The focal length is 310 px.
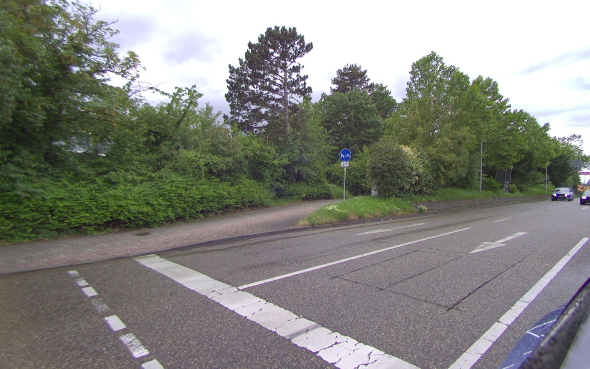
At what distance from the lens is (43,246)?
22.4 ft

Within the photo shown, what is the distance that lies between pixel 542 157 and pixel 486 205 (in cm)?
2708

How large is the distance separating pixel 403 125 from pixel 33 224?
68.7 feet

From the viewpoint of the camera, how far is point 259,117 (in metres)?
25.1

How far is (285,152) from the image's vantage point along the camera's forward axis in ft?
75.9

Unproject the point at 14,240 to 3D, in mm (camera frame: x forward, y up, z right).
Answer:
(7254, -1355, -6565)

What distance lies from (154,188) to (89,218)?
7.67 feet

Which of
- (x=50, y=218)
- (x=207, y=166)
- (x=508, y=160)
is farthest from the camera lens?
(x=508, y=160)

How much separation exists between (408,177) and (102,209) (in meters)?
14.6

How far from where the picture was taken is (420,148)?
18121mm

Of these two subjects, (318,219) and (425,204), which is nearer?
(318,219)

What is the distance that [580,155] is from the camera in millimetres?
66764

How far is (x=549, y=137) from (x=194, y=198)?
1922 inches

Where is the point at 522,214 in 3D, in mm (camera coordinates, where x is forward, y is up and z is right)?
(16312, -1705, 12401)

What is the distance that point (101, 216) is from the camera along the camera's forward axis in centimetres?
893

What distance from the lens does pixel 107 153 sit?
1146 cm

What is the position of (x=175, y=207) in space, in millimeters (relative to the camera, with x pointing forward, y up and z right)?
(11228, -939, -4270)

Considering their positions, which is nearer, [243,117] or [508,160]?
[243,117]

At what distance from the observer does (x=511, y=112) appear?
27.6m

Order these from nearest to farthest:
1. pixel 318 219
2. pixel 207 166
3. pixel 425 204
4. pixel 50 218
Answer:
pixel 50 218
pixel 318 219
pixel 207 166
pixel 425 204

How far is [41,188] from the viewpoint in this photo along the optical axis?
775 cm

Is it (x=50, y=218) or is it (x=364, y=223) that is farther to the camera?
(x=364, y=223)

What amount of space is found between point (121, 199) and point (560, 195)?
48134mm
